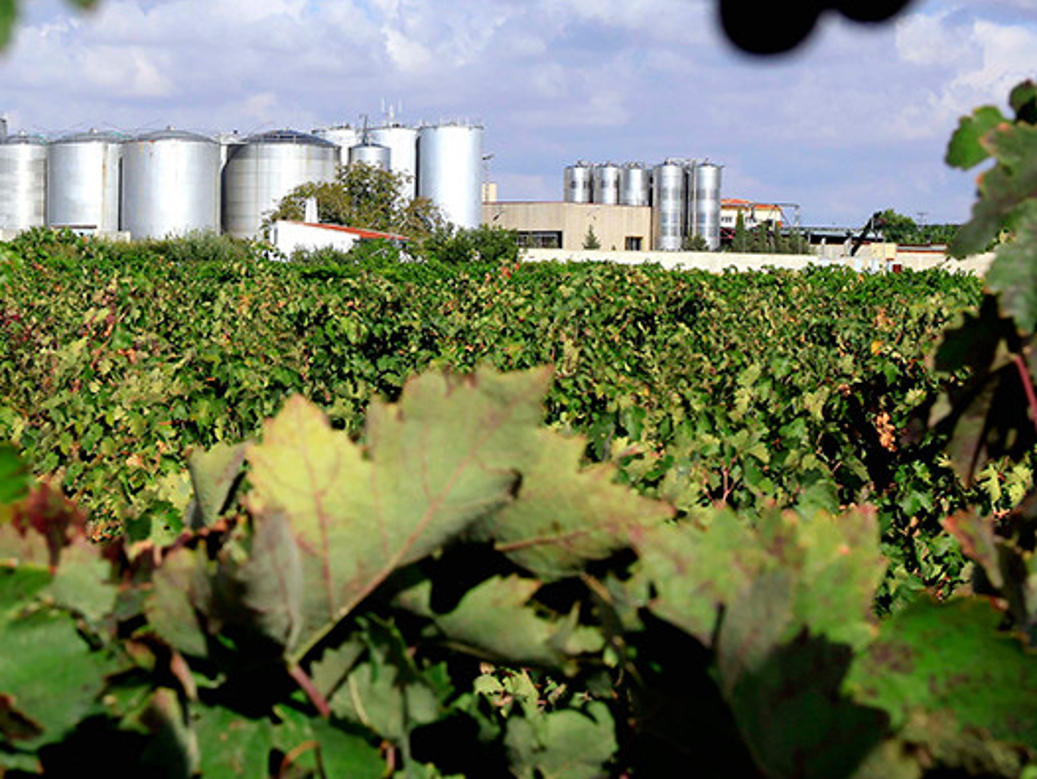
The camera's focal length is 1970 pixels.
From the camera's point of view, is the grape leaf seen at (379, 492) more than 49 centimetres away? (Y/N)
Y

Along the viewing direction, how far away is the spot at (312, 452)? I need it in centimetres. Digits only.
64.6

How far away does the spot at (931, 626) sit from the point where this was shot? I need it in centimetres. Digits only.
64.6

